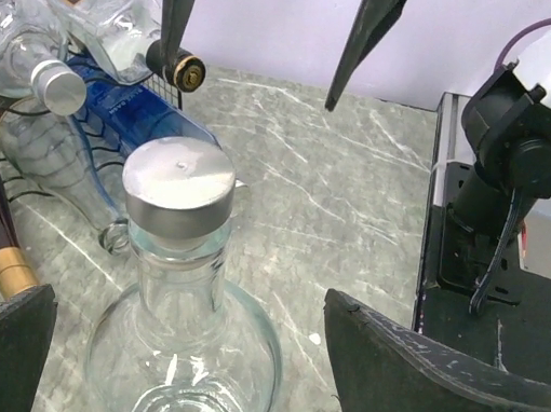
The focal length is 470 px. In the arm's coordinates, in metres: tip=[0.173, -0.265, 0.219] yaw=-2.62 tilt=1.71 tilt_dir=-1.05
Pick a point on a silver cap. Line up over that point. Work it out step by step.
Silver cap: pixel (178, 170)
Where the gripper would land: (188, 299)
Offset right in the picture ≈ -0.002 m
Offset up in the picture ≈ 0.016 m
Picture right, in the arm's axes = (cos(yaw), sin(yaw)) = (cos(-2.62), sin(-2.62)) = (-0.867, -0.498)
Picture up, in the arm's axes = (-sin(yaw), cos(yaw)) = (0.498, -0.867)
Move = offset right × picture right + offset up × picture up = -0.002 × (-0.867, -0.498) + 0.016 × (0.498, -0.867) = (0.010, -0.013) m
New position = tip + move = (0.173, -0.265) + (0.010, -0.013) = (0.183, -0.278) m
Length of the move = √(0.010² + (-0.013)²) = 0.016 m
Lined up already (within 0.02 m)? 0.016 < 0.02, so yes
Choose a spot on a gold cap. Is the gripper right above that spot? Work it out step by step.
Gold cap: pixel (9, 269)
Where the gripper would land: (188, 299)
Offset right in the picture ≈ -0.138 m
Offset up in the picture ≈ 0.138 m
Picture right, in the arm's axes = (cos(yaw), sin(yaw)) = (cos(-2.62), sin(-2.62)) = (-0.867, -0.498)
Picture up, in the arm's axes = (-sin(yaw), cos(yaw)) = (0.498, -0.867)
Move = offset right × picture right + offset up × picture up = -0.138 × (-0.867, -0.498) + 0.138 × (0.498, -0.867) = (0.188, -0.051) m
New position = tip + move = (0.173, -0.265) + (0.188, -0.051) = (0.361, -0.316) m
Length of the move = √(0.188² + (-0.051)²) = 0.195 m
Lined up (within 0.02 m)? 0.195 ≥ 0.02, so no
